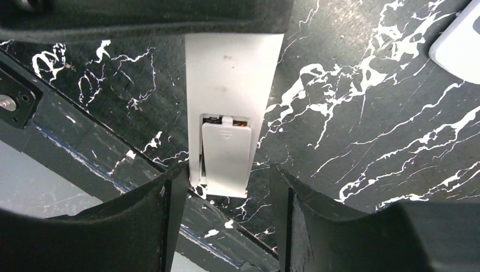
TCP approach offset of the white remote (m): 0.09
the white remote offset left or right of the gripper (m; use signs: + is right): +0.17
